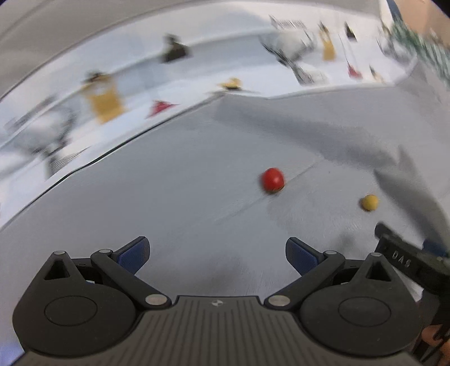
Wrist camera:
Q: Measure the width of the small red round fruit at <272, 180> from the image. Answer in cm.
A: 3.5
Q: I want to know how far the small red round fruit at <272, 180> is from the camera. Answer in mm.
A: 278
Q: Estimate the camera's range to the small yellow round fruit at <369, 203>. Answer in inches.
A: 10.0
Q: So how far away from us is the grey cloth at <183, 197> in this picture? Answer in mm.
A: 282
